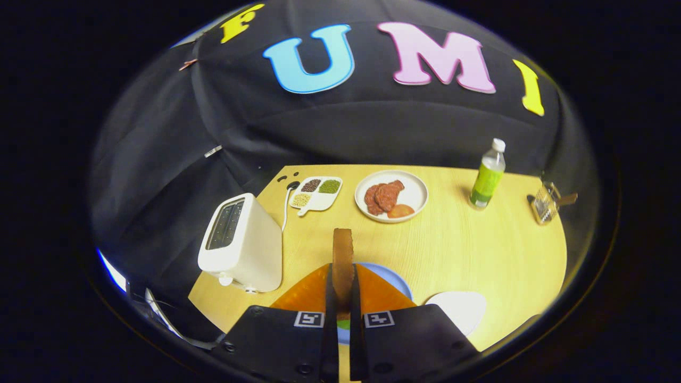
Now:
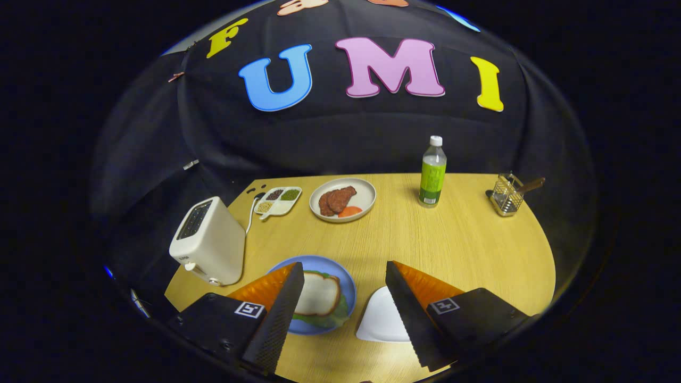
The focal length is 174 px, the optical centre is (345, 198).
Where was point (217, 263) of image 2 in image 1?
[256, 272]
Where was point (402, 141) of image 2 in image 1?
[451, 134]
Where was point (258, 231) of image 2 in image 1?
[296, 228]
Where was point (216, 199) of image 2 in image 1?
[249, 196]
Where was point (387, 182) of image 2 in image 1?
[434, 178]
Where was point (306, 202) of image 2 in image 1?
[350, 196]
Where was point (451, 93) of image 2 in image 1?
[499, 91]
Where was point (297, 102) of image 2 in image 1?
[337, 84]
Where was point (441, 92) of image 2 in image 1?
[492, 89]
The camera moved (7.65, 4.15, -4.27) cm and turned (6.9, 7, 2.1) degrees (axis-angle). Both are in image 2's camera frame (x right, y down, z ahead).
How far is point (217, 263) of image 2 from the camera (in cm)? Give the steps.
Match in image 1: (256, 272)
Lens distortion: too large to triangulate
Depth by eye ≈ 26.7 cm
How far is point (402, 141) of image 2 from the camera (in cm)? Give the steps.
Match in image 1: (451, 134)
Lens distortion: too large to triangulate
Depth by eye ≈ 57.8 cm
